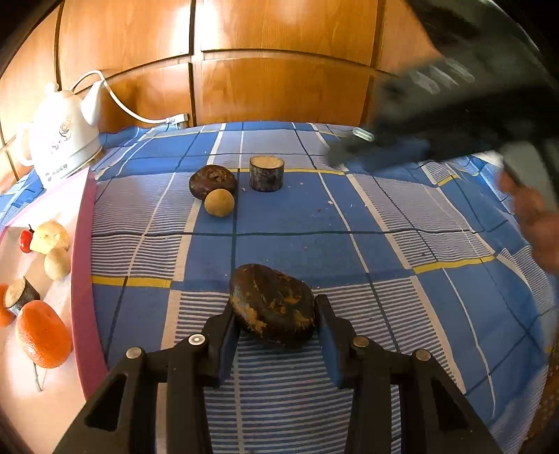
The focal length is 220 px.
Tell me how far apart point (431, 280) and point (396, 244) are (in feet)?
0.15

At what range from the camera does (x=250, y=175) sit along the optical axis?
0.21 meters

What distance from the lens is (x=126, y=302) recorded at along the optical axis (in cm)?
10.8

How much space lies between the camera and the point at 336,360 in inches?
2.61

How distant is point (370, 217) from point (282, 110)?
13.26 inches

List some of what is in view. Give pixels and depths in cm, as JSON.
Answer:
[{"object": "checked cloth", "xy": [402, 223], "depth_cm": 18.9}]

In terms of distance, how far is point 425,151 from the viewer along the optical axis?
11.5 centimetres

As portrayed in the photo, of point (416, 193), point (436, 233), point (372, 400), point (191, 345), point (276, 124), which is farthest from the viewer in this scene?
point (276, 124)

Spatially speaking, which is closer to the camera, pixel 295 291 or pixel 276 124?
pixel 295 291

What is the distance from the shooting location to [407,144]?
119 millimetres

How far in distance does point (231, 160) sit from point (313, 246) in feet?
0.54

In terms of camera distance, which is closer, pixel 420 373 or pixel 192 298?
pixel 420 373

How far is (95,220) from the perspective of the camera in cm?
15.6

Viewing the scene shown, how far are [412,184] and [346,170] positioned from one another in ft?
0.35

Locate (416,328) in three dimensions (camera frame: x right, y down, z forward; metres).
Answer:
(0.091, 0.056, 0.111)

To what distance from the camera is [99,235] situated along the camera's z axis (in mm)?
143

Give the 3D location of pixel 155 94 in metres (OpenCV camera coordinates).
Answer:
(-0.257, -0.313, 0.312)

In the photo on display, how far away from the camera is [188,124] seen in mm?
383
